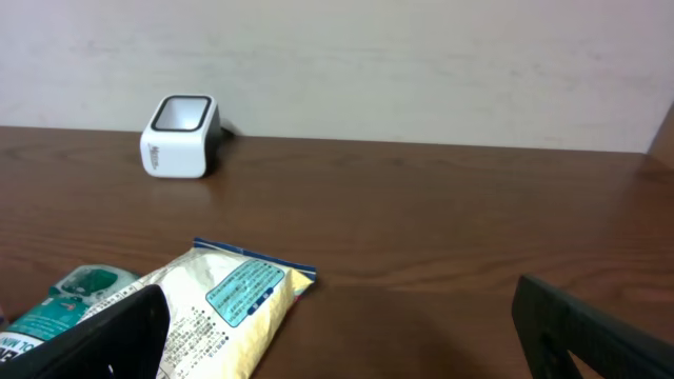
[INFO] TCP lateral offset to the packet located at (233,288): 0.077 m left
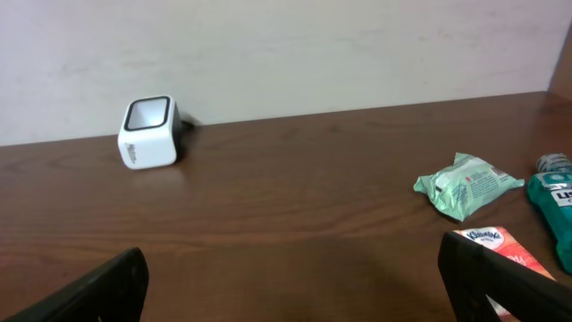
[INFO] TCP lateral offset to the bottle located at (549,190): 0.279 m right
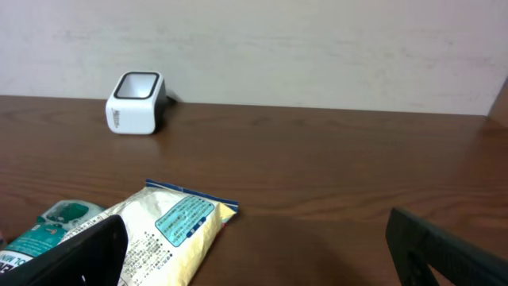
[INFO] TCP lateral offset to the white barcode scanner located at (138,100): 0.201 m left
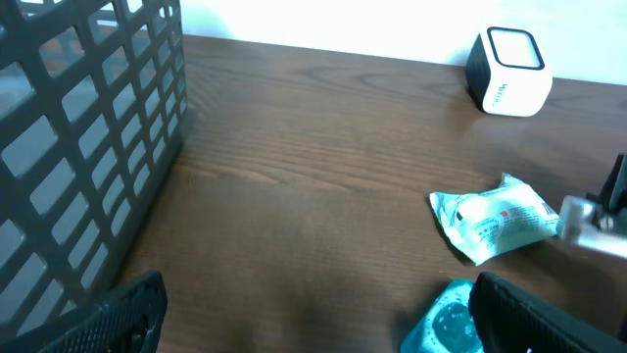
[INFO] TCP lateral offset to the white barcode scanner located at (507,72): 0.254 m right
